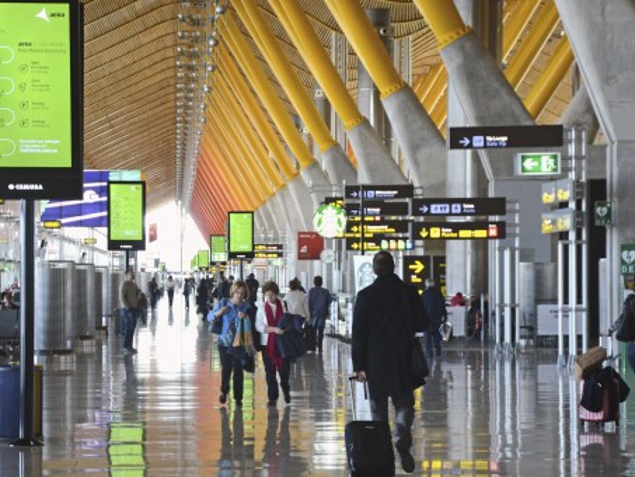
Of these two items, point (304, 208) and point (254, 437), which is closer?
point (254, 437)

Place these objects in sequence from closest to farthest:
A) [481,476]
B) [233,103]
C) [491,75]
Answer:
[481,476], [491,75], [233,103]

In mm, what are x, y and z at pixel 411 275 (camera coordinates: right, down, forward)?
(2113, 836, 34618)

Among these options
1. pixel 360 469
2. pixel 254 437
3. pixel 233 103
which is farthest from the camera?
pixel 233 103

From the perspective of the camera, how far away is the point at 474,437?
44.0ft

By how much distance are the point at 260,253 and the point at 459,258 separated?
2461 cm

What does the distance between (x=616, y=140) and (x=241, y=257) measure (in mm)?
31278

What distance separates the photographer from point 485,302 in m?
37.1

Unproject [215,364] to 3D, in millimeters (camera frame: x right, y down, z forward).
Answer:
(-1718, 2107, 25765)

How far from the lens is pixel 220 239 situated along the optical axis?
76.6 meters

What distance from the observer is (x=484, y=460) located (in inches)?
456

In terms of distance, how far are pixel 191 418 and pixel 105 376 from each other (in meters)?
7.42

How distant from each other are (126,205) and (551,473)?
24623 mm

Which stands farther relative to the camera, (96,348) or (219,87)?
(219,87)

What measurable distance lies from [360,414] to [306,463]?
437cm

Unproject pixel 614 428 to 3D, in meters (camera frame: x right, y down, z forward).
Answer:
(2.74, 1.75, 14.21)

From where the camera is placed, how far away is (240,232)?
53890 millimetres

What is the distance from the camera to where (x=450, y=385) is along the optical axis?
20592 mm

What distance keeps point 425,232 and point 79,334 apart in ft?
27.0

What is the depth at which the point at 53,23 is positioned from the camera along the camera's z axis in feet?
41.0

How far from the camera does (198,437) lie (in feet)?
43.8

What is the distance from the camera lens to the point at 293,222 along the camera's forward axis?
69.6m

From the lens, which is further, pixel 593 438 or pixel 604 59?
pixel 604 59
